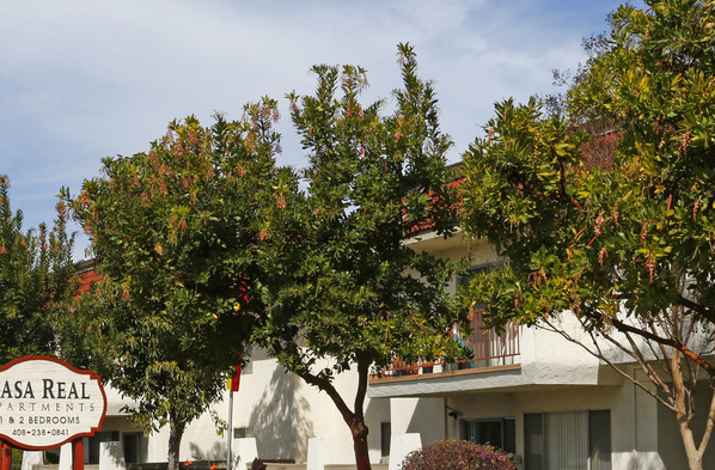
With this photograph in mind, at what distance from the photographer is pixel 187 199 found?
12724mm

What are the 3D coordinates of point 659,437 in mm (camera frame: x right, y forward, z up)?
(5106, 19451, -3417)

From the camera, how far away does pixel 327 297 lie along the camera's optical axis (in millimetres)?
12638

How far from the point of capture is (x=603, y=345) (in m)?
19.7

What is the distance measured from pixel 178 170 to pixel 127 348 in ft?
38.9

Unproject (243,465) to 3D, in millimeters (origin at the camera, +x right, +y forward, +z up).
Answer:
(-2529, 26068, -5123)

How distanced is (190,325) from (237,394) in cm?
1848

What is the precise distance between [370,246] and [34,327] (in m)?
12.4

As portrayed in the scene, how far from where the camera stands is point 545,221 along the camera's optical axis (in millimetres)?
9293

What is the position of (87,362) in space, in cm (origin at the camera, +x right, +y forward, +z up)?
(-563, 2493, -269)

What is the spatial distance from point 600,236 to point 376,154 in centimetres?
502

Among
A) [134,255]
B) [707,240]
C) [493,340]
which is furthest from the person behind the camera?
[493,340]

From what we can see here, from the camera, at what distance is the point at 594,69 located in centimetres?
936

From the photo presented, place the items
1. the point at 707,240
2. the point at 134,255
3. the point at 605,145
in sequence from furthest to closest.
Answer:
the point at 605,145 → the point at 134,255 → the point at 707,240

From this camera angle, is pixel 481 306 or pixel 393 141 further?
pixel 481 306

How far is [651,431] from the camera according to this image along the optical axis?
19.5 m

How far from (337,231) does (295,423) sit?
16.6m

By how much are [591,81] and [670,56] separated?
821 mm

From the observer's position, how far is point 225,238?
1292cm

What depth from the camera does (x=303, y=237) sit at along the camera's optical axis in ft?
42.4

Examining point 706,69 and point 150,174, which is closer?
point 706,69

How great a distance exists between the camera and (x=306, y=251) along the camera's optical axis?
12.8 meters
